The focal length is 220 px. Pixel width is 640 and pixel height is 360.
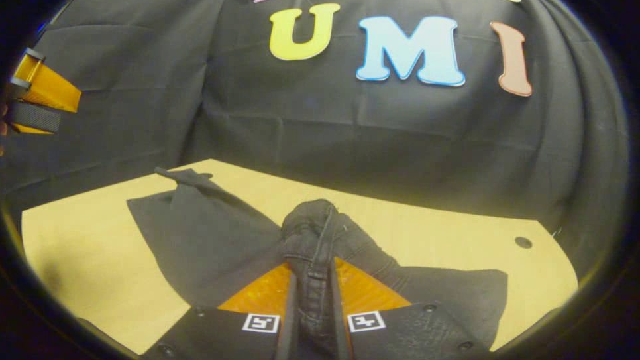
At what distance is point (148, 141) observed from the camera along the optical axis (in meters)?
0.932

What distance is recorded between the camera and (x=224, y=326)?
0.200ft

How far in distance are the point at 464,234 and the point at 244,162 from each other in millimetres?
1004

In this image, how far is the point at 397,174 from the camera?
0.729m

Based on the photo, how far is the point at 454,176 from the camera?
650 millimetres

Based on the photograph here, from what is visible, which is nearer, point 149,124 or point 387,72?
point 387,72

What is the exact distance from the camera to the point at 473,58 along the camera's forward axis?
0.517 m

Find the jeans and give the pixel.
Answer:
(207, 235)

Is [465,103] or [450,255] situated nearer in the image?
[450,255]

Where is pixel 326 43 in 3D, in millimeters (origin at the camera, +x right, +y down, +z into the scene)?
(35, -626, 728)

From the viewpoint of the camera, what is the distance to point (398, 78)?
0.643 meters

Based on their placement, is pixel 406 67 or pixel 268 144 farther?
pixel 268 144

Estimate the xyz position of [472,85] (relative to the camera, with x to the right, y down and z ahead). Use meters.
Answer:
(0.532, -0.361, 0.552)

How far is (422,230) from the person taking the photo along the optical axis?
43.3cm

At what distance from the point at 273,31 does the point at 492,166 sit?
1.147 meters

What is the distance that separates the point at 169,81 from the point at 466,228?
1514 millimetres

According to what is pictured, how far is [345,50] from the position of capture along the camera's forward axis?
70.2 cm

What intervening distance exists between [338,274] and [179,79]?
1396 mm
